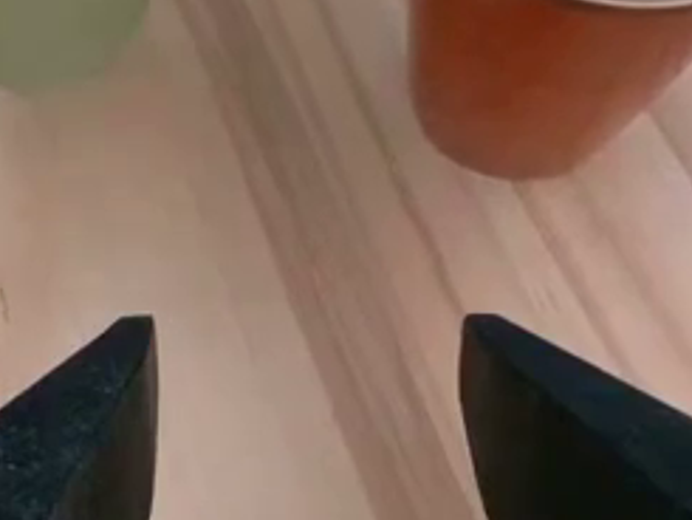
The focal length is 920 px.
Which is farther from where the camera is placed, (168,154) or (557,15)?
(168,154)

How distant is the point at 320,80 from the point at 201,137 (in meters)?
0.049

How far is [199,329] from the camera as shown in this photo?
11.93 inches

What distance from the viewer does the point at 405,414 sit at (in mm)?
298

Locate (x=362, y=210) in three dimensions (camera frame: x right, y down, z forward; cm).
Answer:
(0.5, -1.7, 32.0)

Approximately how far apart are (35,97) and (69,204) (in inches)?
1.83

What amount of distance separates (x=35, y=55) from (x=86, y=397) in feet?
0.722

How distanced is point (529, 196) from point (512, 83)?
2.82 inches

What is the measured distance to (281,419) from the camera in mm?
295

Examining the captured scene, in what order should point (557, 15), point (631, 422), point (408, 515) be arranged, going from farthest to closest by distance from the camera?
point (408, 515), point (557, 15), point (631, 422)

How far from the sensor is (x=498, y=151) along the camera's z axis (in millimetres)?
306

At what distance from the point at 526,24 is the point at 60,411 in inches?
7.18

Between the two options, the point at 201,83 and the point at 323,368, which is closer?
the point at 323,368

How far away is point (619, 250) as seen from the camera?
320mm

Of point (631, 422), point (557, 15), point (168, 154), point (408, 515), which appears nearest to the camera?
point (631, 422)

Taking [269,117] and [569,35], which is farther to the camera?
[269,117]

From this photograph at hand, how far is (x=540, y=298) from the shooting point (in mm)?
313

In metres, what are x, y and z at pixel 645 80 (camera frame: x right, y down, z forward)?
(0.080, -0.049, 0.255)

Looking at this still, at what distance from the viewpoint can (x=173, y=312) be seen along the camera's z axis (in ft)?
0.998

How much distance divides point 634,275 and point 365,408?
0.100 meters

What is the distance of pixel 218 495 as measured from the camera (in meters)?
0.287

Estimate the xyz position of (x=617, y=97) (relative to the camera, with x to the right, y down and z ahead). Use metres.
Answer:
(0.075, -0.046, 0.263)

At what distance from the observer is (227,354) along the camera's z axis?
0.987ft
